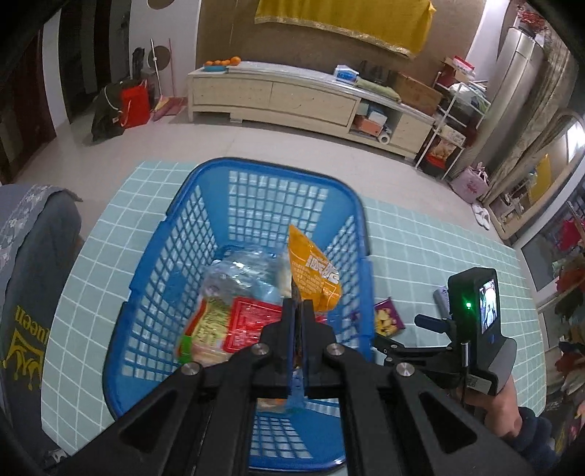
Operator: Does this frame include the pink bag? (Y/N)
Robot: Y
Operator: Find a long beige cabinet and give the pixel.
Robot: (293, 99)
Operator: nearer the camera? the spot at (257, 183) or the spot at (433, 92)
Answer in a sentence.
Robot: The closer one is the spot at (257, 183).
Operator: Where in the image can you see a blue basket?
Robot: (176, 238)
